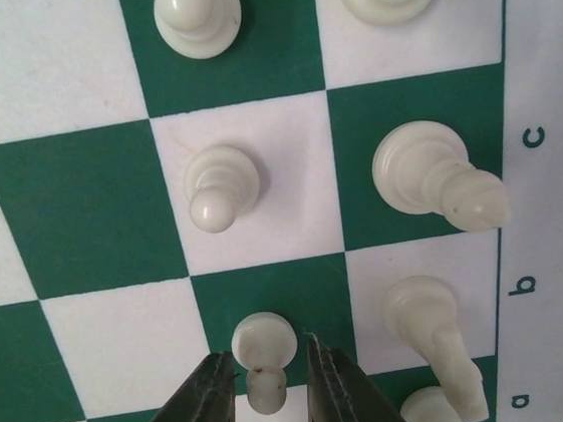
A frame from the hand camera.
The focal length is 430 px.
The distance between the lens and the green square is 10 cm.
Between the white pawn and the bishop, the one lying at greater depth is the white pawn.
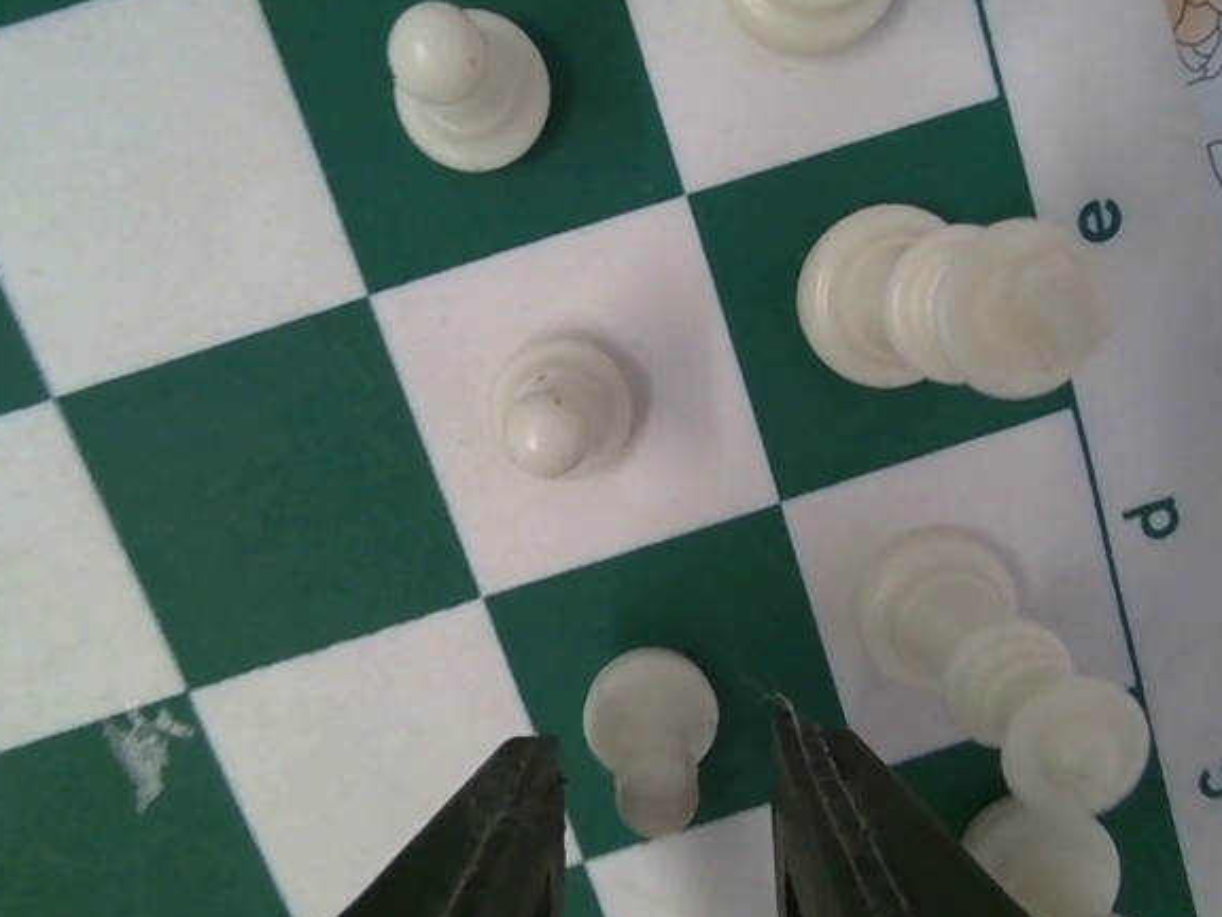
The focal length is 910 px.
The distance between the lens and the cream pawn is 10 cm.
